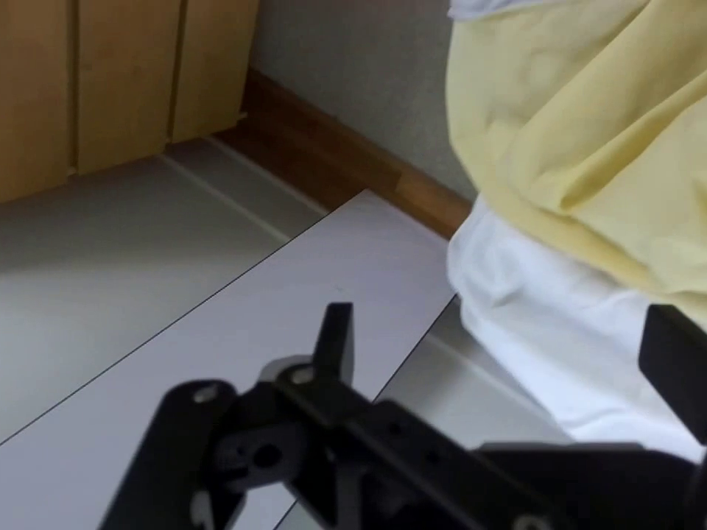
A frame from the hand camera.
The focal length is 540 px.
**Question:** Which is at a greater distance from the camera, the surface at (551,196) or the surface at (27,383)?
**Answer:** The surface at (27,383)

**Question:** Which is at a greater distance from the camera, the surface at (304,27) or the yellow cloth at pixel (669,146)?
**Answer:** The surface at (304,27)

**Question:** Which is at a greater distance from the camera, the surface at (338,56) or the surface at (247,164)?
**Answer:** The surface at (247,164)

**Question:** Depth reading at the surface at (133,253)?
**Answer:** About 1.081 m

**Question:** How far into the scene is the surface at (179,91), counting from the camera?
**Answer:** About 1.138 m

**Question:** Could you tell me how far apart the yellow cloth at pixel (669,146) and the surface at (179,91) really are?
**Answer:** About 1.046 m

